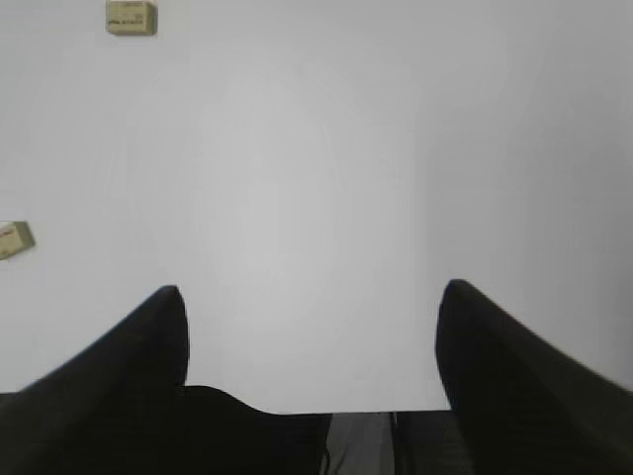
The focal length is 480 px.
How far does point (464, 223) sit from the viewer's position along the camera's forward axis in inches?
13.09

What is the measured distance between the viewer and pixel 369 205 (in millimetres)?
342

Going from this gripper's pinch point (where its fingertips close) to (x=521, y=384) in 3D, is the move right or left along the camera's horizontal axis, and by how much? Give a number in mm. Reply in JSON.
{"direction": "right", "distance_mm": 34}

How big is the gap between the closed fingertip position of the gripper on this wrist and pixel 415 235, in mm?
228

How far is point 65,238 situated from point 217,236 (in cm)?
12.3

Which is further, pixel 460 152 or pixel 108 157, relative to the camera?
pixel 108 157

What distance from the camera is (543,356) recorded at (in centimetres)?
8.5

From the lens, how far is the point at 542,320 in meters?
0.330

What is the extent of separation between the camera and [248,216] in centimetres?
35.6

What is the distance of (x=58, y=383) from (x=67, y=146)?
1.123 feet

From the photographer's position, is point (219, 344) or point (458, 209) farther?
point (219, 344)

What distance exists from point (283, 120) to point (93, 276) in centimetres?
19.2

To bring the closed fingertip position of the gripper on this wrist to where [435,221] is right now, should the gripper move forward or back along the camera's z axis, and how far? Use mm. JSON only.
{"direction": "forward", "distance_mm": 214}

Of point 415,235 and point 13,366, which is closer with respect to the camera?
point 415,235

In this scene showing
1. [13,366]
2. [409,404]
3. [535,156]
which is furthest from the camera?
[13,366]

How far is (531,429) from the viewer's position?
0.076 metres

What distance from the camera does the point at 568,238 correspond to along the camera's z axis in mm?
323

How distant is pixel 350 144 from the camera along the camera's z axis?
0.340 m

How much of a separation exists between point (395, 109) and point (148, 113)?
0.180 m

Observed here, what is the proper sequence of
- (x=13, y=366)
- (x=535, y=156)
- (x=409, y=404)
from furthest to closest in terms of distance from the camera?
(x=13, y=366) > (x=409, y=404) > (x=535, y=156)

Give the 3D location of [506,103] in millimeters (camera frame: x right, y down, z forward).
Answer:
(124, -77, 322)

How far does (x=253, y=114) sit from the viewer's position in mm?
349

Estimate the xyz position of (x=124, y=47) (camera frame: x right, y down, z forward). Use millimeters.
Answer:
(-143, -127, 360)

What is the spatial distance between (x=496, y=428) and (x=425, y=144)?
0.857ft

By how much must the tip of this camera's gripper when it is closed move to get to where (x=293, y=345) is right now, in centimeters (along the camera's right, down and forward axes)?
(-1.8, 6.8, 23.9)

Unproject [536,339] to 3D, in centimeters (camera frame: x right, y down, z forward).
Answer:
(4.1, 2.3, 9.1)

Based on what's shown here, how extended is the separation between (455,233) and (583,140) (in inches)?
3.92
